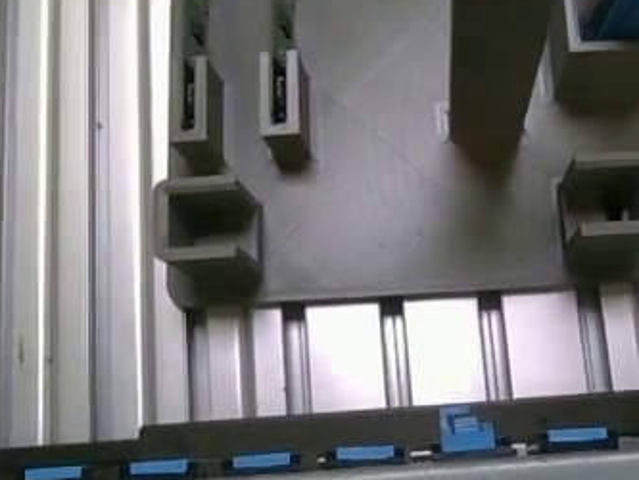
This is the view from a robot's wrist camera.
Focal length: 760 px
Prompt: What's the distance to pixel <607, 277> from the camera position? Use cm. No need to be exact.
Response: approx. 29 cm

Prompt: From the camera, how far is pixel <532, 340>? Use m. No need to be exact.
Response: approx. 0.29 m

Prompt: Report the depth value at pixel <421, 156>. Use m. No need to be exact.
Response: approx. 0.31 m

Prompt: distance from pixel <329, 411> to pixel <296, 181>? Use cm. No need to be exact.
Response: approx. 10 cm

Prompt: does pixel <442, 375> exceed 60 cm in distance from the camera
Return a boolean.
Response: false

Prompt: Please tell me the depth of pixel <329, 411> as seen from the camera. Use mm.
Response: approx. 285 mm

